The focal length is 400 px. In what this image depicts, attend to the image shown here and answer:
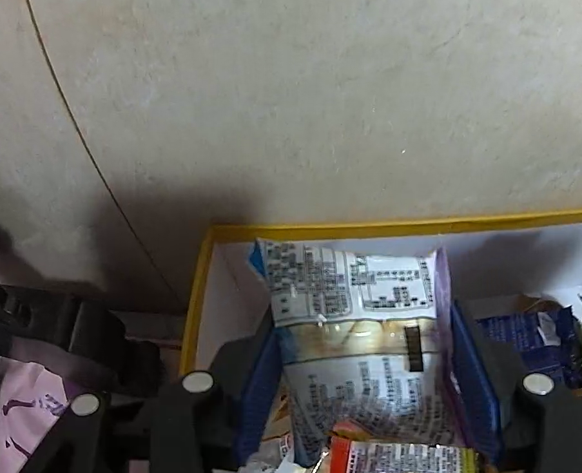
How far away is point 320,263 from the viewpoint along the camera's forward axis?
0.401 feet

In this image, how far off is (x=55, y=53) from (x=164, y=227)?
0.132 meters

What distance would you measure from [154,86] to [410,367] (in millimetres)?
161

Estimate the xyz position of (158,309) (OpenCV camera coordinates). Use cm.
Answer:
(-12.6, 6.9, 35.3)

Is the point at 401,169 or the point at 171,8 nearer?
the point at 171,8

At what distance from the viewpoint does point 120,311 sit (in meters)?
0.362

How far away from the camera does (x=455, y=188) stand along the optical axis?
20.9 centimetres

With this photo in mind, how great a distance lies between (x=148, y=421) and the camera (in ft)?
0.264

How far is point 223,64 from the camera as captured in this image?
162 mm

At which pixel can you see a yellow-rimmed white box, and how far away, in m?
(431,220), 0.230 m

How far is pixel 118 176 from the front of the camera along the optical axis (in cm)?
22.0

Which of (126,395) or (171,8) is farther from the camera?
(126,395)

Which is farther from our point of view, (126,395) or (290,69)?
(126,395)

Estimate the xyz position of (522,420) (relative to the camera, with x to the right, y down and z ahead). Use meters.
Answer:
(0.046, 0.040, 0.065)

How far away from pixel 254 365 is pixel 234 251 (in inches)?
6.40

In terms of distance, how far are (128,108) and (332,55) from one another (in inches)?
4.15

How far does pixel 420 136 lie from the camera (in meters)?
0.184

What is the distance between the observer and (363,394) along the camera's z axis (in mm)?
108
